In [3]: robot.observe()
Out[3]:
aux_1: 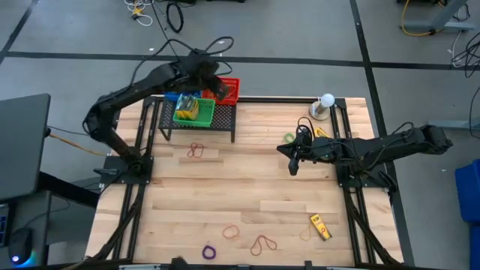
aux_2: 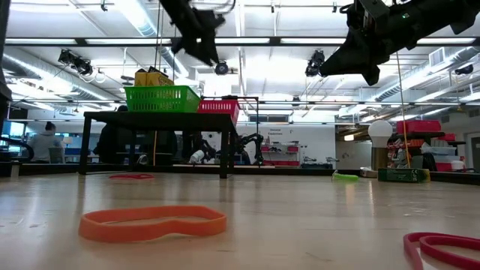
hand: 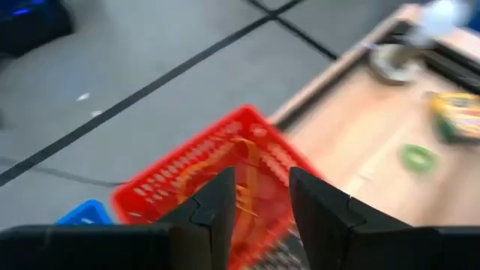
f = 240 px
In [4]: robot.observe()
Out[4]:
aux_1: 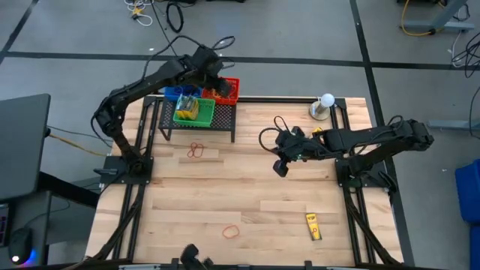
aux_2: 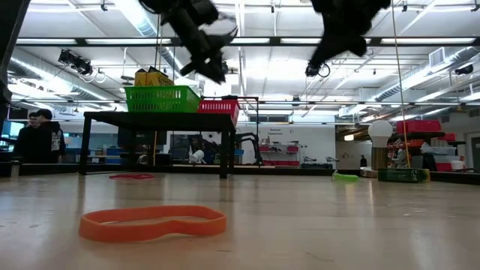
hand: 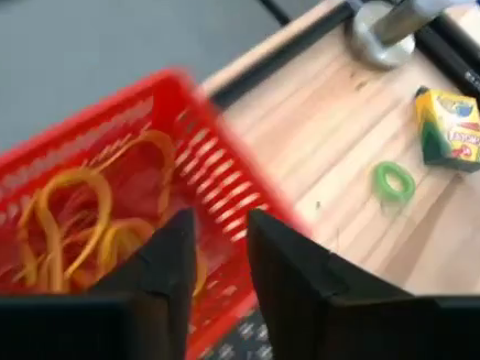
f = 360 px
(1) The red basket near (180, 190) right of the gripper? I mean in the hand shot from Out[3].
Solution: No.
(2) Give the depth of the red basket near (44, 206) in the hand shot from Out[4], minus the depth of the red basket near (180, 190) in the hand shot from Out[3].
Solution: -6.5cm.
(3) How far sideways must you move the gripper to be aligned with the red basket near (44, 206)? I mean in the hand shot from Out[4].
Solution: Left 8.3cm.
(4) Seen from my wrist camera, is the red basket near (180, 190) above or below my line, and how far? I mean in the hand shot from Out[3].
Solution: Down 7.8cm.
